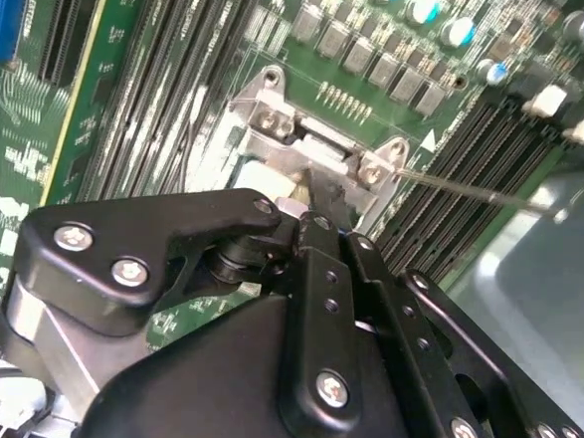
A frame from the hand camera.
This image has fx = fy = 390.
Depth of the surface at x=323, y=52 from the viewer?
[A] 2.1 in
[B] 5.3 in
[C] 8.5 in
[D] 3.4 in
Answer:
B
Which has more distance from the camera: the surface at x=433, y=361 or the cpu at pixel x=265, y=176?
[A] the surface at x=433, y=361
[B] the cpu at pixel x=265, y=176
Answer:
B
Need to know how much deeper the surface at x=378, y=83 is than the surface at x=393, y=330.
[A] 2.1 in
[B] 4.5 in
Answer:
A
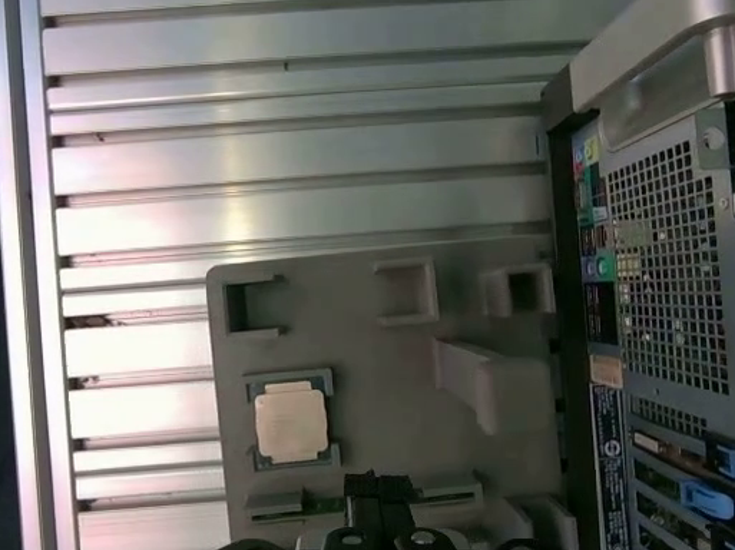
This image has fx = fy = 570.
Depth of the surface at x=523, y=534 from the viewer?
[A] 5.9 in
[B] 8.9 in
[C] 13.4 in
[D] 3.9 in
Answer:
C
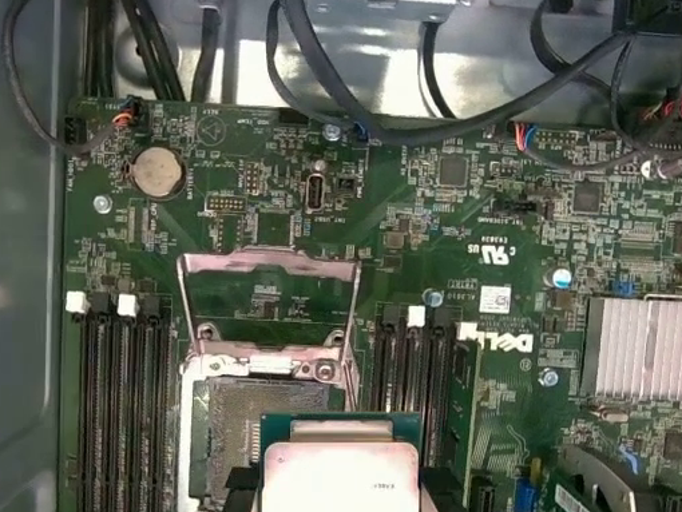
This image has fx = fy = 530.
Depth of the bare socket at pixel x=248, y=440 from the viewer?
[A] 30.0 in
[B] 20.0 in
[C] 13.3 in
[D] 8.8 in
Answer:
D
